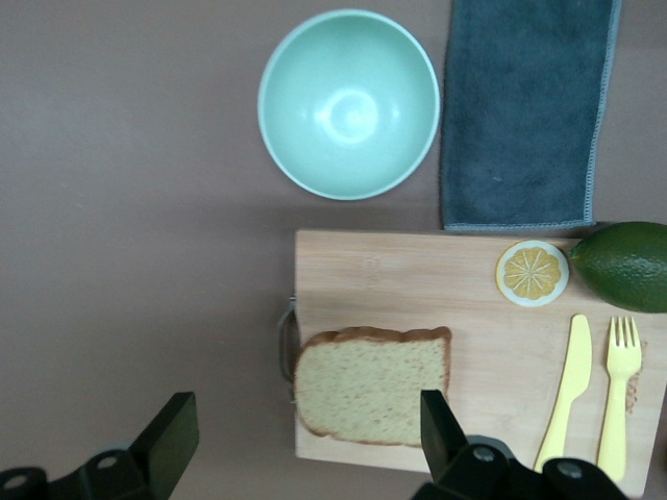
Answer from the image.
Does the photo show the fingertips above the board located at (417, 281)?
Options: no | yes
no
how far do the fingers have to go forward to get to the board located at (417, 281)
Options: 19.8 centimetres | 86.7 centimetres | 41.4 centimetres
19.8 centimetres
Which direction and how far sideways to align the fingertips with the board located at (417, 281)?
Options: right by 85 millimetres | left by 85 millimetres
right by 85 millimetres
